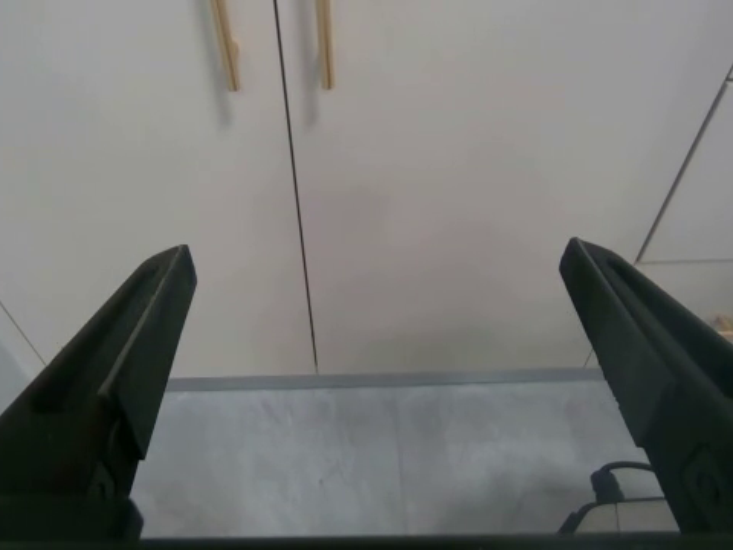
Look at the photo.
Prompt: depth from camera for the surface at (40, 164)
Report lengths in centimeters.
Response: About 46.2 centimeters.

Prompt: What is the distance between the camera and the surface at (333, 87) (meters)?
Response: About 0.434 meters.

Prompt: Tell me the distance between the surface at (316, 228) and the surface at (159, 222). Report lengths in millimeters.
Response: About 169 millimeters.

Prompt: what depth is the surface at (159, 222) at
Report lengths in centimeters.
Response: About 51.7 centimeters.

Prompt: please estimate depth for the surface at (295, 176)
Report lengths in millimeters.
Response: About 495 millimeters.

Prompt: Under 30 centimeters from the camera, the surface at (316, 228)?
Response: No.

